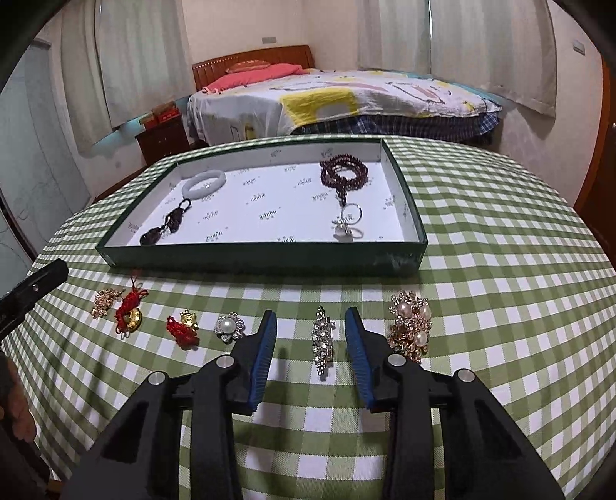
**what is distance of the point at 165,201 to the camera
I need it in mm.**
297 mm

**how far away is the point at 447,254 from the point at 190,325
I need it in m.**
0.210 m

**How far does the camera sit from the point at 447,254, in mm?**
177 mm

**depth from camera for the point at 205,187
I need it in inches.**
11.1 in

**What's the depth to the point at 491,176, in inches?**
10.6 in

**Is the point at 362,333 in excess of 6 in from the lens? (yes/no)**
no

